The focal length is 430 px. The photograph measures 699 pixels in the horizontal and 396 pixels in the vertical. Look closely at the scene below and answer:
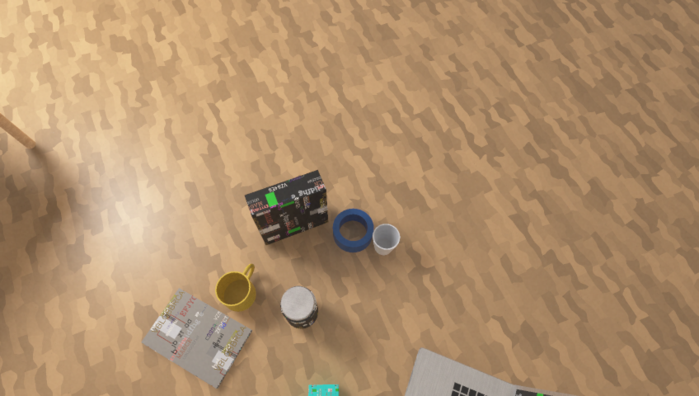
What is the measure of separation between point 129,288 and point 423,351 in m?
0.767

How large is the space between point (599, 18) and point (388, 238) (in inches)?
45.55

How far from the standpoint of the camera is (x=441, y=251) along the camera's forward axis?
3.854 ft

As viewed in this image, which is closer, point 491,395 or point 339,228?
point 491,395

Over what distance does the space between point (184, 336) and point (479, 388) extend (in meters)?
0.722

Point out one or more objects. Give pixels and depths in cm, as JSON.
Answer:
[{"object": "book", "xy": [197, 337], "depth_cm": 105.4}, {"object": "box", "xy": [289, 207], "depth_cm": 101.7}, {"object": "mug", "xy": [236, 289], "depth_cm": 111.5}]

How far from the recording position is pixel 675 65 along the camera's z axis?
1.465 m

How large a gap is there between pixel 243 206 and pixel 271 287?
9.75 inches

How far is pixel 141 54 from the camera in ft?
4.710

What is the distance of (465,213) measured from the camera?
1.223 metres

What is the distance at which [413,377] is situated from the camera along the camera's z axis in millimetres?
1030

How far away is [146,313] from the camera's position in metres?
1.090

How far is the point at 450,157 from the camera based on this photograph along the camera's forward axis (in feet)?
4.258

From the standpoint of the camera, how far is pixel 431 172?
4.185 ft

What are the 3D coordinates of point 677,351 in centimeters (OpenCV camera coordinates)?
(82.2, 38.5, 107.9)

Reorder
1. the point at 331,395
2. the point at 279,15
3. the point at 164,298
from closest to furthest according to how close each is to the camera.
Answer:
the point at 331,395
the point at 164,298
the point at 279,15

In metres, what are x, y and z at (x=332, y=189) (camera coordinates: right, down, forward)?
(-0.049, -0.025, 1.245)

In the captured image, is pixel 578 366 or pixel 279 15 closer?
pixel 578 366
